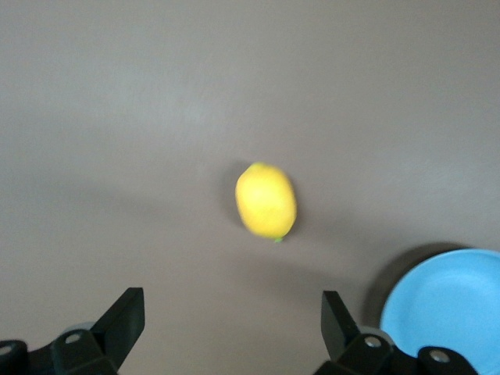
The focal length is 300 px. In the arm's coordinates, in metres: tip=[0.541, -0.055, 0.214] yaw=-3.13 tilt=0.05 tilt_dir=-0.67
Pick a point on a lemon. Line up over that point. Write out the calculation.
Lemon: at (266, 199)
Where the gripper would land: (251, 231)
Error right in the picture ≈ 0.019 m
Error up in the picture ≈ 0.044 m
Picture right, in the arm's axes = (cos(yaw), sin(yaw)) = (cos(-3.13), sin(-3.13)) = (-1.000, -0.012)
Picture up, in the arm's axes = (-sin(yaw), cos(yaw)) = (0.012, -1.000)
Move = error right × picture right + error up × picture up = 0.019 × (-1.000, -0.012) + 0.044 × (0.012, -1.000) = (-0.018, -0.044) m
Target = tip + move = (0.541, -0.055) + (-0.018, -0.044) = (0.523, -0.099) m
Distance to move = √((-0.018)² + (-0.044)²) = 0.048 m
Lined up before the move (within 0.02 m)? 0.048 ≥ 0.02, so no
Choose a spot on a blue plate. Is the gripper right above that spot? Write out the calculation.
Blue plate: at (445, 305)
Where the gripper would land: (251, 231)
Error right in the picture ≈ 0.236 m
Error up in the picture ≈ -0.094 m
Picture right, in the arm's axes = (cos(yaw), sin(yaw)) = (cos(-3.13), sin(-3.13)) = (-1.000, -0.012)
Picture up, in the arm's axes = (-sin(yaw), cos(yaw)) = (0.012, -1.000)
Move = error right × picture right + error up × picture up = 0.236 × (-1.000, -0.012) + (-0.094) × (0.012, -1.000) = (-0.237, 0.091) m
Target = tip + move = (0.541, -0.055) + (-0.237, 0.091) = (0.304, 0.036) m
Distance to move = √((-0.237)² + 0.091²) = 0.254 m
Lined up (within 0.02 m)? 0.254 ≥ 0.02, so no
